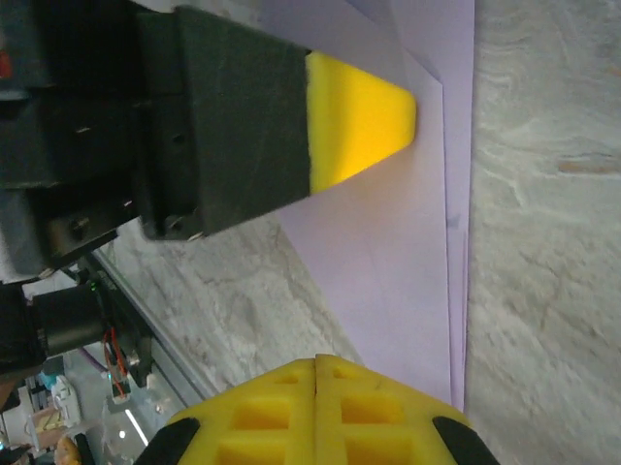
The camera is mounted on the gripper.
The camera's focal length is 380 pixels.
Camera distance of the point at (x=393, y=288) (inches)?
5.4 inches
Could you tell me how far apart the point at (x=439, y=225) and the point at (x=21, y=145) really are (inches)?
4.3 inches
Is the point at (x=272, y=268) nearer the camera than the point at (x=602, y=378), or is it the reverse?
The point at (x=602, y=378)
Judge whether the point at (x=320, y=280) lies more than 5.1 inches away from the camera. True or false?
True
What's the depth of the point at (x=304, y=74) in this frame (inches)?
3.6 inches
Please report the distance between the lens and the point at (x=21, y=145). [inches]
3.1 inches
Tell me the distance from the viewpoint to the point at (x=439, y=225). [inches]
4.7 inches
